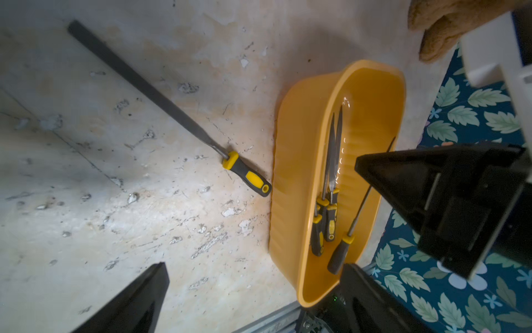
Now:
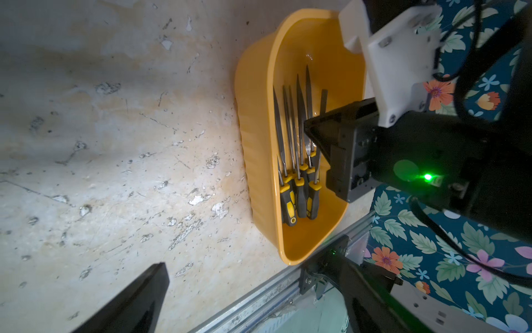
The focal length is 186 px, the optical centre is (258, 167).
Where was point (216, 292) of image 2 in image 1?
[219, 316]
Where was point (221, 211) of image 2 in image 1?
[246, 228]
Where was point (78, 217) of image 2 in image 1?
[125, 204]
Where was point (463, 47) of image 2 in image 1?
[477, 123]
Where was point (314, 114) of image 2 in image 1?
[341, 153]
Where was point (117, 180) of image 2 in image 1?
[169, 175]
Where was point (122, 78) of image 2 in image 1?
[202, 83]
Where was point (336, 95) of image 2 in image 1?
[368, 137]
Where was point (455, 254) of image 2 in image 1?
[458, 328]
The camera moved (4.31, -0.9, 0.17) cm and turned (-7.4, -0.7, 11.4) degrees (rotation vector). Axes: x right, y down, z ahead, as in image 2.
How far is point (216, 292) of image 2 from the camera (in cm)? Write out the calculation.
Match in image 1: (219, 316)
Lens distortion: small, but non-square pixels can throw off triangulation
Depth by eye ≈ 24.7 cm
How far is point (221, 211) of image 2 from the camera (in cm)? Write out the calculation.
Match in image 1: (246, 228)
Lens distortion: small
Corrected for the turn = (246, 228) rotated by (7.4, 0.7, -11.4) degrees = (258, 203)
Shift in x = 258 - 221 = 37 px
Pixels from centre = 258 - 258 = 0 px
Depth = (focal length × move right - pixels from centre × move ahead) / shift = (186 × 4.31 - 0 × 0.17) / 37 = (801.66 - 0) / 37 = 801.66 / 37 = 21.7 cm
